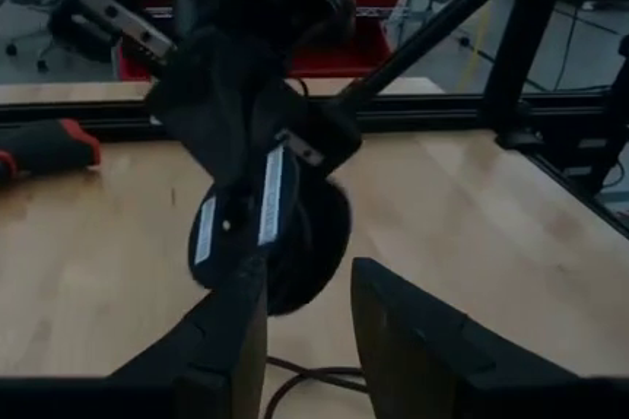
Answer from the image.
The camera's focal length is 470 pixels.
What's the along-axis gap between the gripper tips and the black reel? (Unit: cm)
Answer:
6.9
